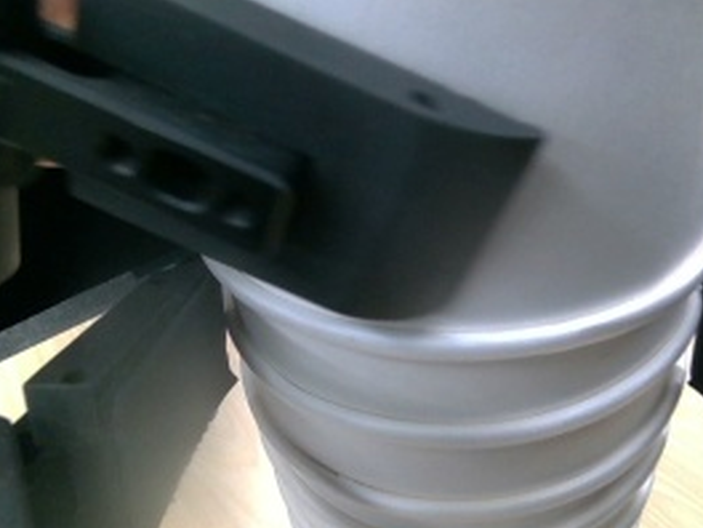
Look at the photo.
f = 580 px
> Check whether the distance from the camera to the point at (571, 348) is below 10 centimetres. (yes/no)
yes
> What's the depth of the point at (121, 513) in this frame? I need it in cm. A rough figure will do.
roughly 7 centimetres
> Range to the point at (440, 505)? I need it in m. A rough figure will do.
roughly 0.07 metres
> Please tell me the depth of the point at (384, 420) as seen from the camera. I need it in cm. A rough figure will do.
roughly 7 centimetres
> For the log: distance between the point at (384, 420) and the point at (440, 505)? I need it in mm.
roughly 16 millimetres
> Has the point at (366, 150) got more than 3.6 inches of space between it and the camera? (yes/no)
no
